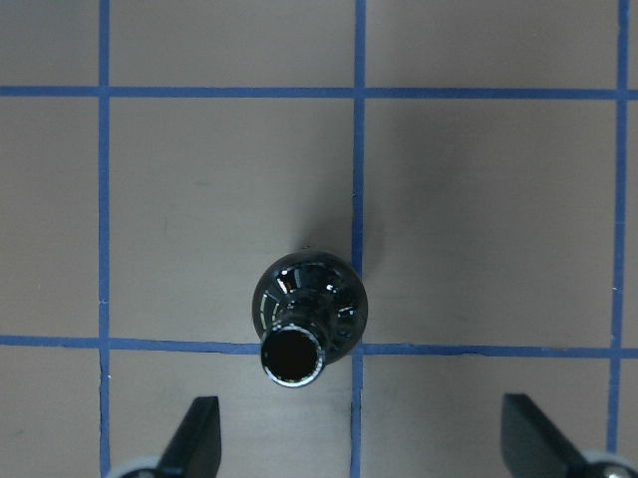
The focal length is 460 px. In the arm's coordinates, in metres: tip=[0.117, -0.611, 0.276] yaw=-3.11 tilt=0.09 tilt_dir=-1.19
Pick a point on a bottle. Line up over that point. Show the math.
Bottle: at (309, 299)
Going straight down, the gripper lands at: (348, 333)
Gap right in the image ≈ -0.022 m
Gap up in the image ≈ 0.024 m
Image right, in the arm's axes = (cos(yaw), sin(yaw)) = (cos(-3.11), sin(-3.11)) = (-1.000, -0.032)
Image up, in the arm's axes = (-sin(yaw), cos(yaw)) = (0.032, -1.000)
Move = gap right × image right + gap up × image up = -0.022 × (-1.000, -0.032) + 0.024 × (0.032, -1.000) = (0.023, -0.023) m
Goal = tip + move = (0.117, -0.611) + (0.023, -0.023) = (0.140, -0.634) m
Length of the move = √(0.023² + (-0.023)²) = 0.033 m
Lined up before the move (within 0.02 m)? 0.033 ≥ 0.02, so no
